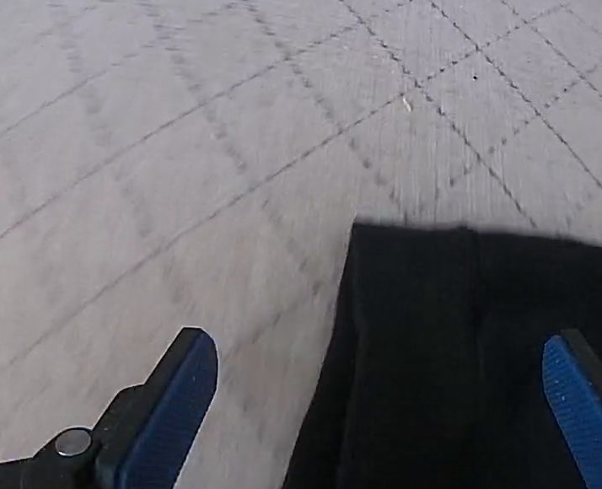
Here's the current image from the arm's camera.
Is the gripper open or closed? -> The gripper is open.
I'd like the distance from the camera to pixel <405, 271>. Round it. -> about 6 in
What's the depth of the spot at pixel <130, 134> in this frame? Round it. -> about 6 in
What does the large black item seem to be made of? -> It seems to be made of fabric.
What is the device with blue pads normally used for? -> It is normally used for grasping and holding things.
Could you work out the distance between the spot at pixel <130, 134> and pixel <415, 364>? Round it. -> about 4 in
